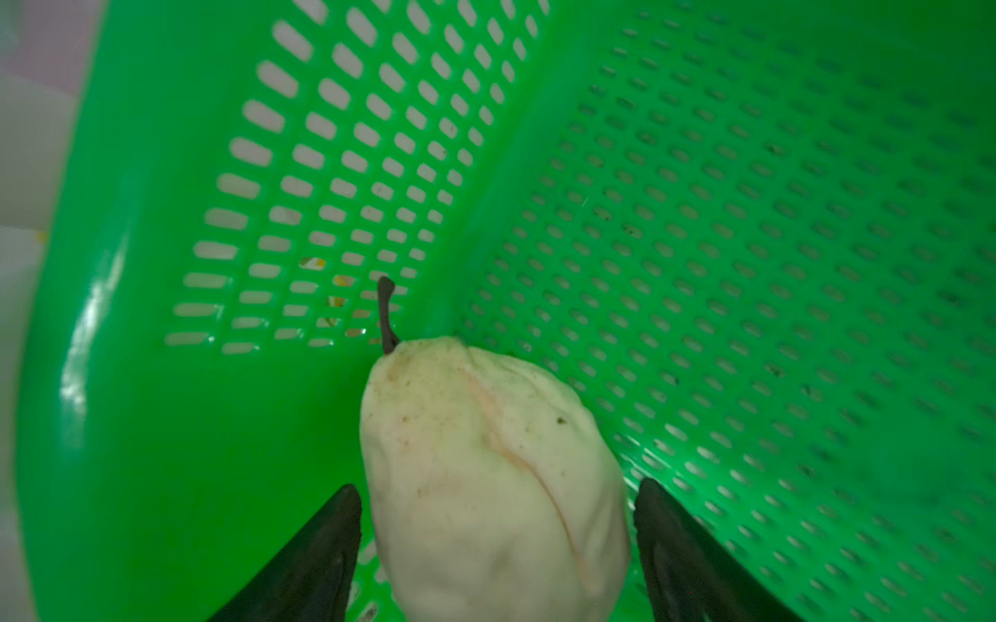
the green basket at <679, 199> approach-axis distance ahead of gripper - 5.7 centimeters
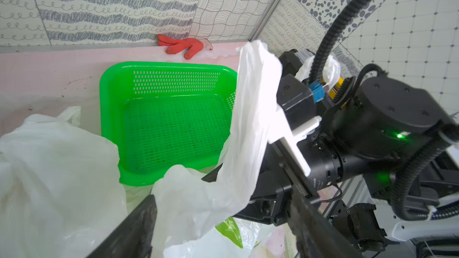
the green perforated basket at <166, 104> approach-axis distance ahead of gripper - 38.0 centimeters
